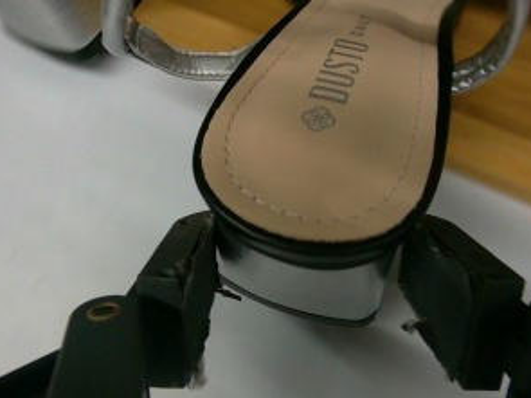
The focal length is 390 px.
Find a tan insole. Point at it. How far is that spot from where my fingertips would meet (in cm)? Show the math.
Where the fingertips would meet: at (305, 238), depth: about 11.2 cm
Tan insole: at (319, 148), depth: about 8.8 cm
Ahead = object depth - fingertip depth = 8.8 - 11.2 = -2.4 cm
Right of the fingertips: about 0.1 cm
Down from the fingertips: about -2.2 cm
Total distance = sqrt(ahead^2 + right^2 + down^2) = sqrt((-2.4)^2 + 0.1^2 + (-2.2)^2) = 3.3 cm
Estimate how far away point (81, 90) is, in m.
0.18
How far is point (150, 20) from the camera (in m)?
0.19
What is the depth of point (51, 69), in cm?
18.7
